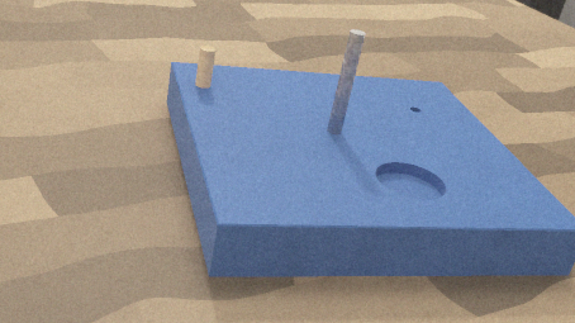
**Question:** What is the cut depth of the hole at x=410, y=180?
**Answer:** 0.5cm

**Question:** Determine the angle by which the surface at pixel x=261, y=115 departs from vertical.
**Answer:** 90 degrees

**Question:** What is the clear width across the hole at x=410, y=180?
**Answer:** 2.6cm

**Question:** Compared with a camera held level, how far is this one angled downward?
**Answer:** 28 degrees

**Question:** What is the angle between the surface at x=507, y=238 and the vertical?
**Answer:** 0 degrees

